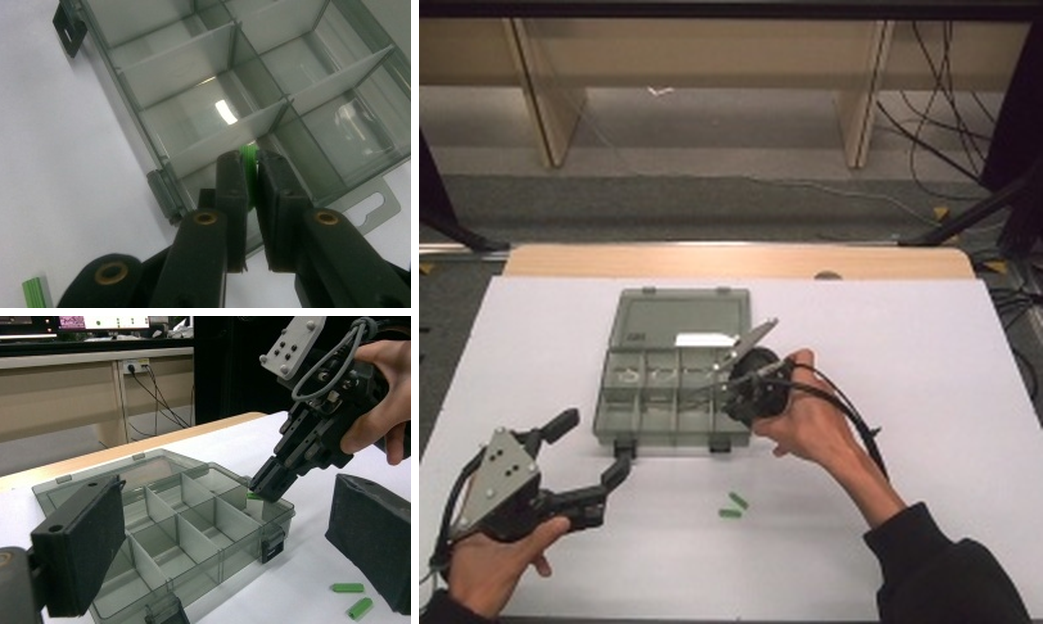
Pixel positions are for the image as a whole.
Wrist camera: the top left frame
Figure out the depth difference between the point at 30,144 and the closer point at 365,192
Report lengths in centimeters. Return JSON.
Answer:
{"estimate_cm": 4.6}
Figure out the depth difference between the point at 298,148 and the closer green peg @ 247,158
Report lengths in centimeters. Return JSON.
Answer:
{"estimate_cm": 4.9}
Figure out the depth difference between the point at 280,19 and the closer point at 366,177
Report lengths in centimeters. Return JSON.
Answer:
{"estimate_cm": 3.6}
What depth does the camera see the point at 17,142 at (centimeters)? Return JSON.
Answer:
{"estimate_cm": 16.5}
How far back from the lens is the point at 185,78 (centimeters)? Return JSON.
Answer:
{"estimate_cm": 16.0}
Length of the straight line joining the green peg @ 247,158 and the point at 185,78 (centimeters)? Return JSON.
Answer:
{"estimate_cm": 8.7}
